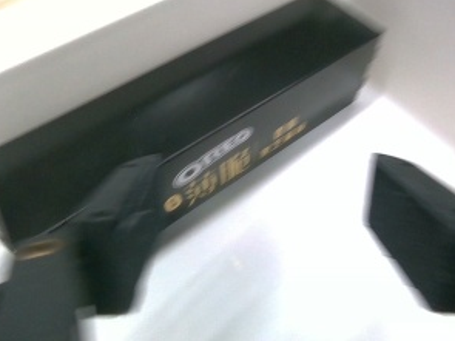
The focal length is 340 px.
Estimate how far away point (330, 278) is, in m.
0.159
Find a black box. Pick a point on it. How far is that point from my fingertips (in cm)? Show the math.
Where the fingertips would meet: pixel (261, 178), depth ≈ 11.4 cm
Black box: pixel (224, 105), depth ≈ 14.5 cm
Ahead = object depth − fingertip depth = 14.5 − 11.4 = 3.1 cm
Right of the fingertips ≈ -1.3 cm
Down from the fingertips ≈ -2.9 cm
Distance = √(ahead² + right² + down²) = √(3.1² + (-1.3)² + (-2.9)²) = 4.4 cm
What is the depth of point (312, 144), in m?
0.198
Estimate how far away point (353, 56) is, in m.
0.168
